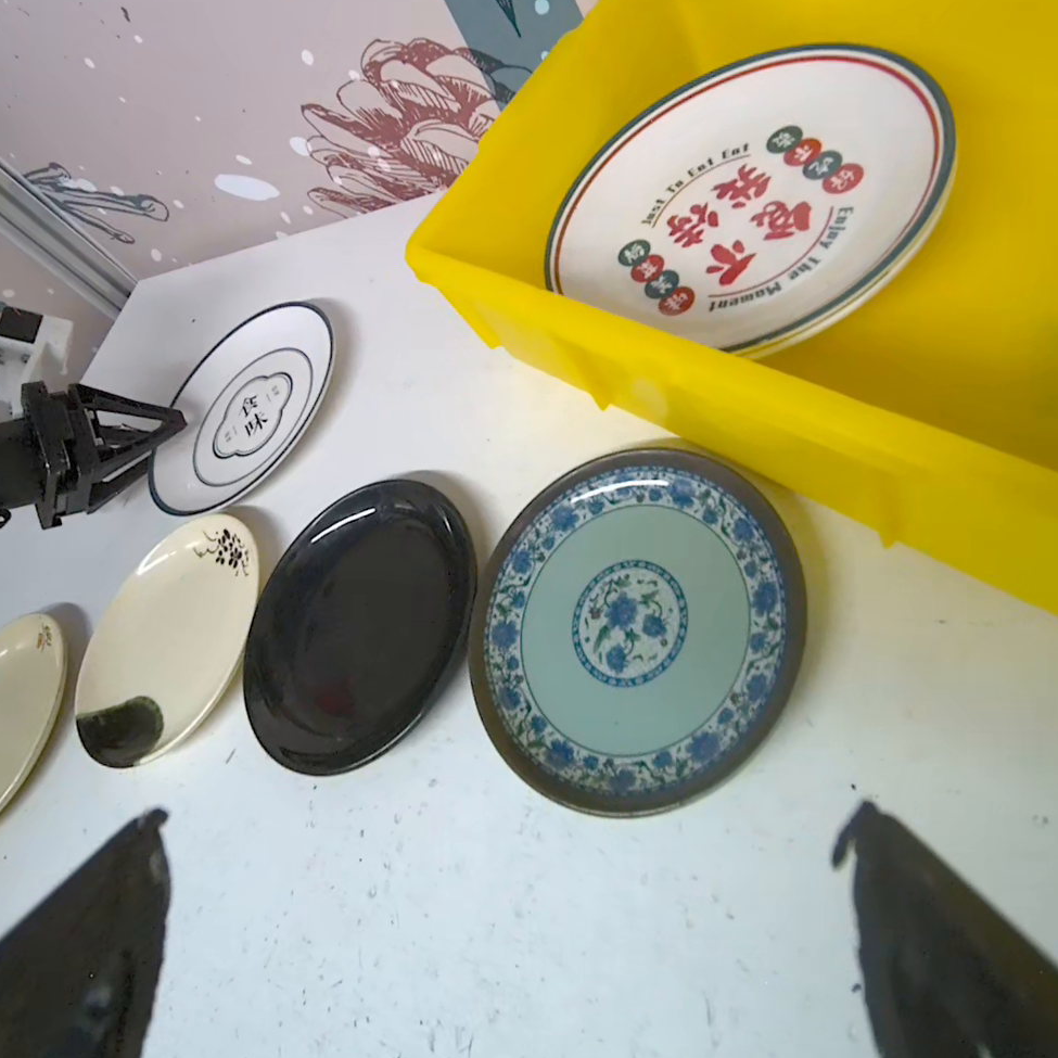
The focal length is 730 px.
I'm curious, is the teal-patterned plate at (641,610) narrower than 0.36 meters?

yes

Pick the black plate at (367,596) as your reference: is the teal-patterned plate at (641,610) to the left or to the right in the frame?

right

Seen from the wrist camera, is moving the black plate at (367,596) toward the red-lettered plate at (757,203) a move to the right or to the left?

right

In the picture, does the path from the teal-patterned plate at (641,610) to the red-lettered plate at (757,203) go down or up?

up

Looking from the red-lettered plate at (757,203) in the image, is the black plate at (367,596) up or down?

down

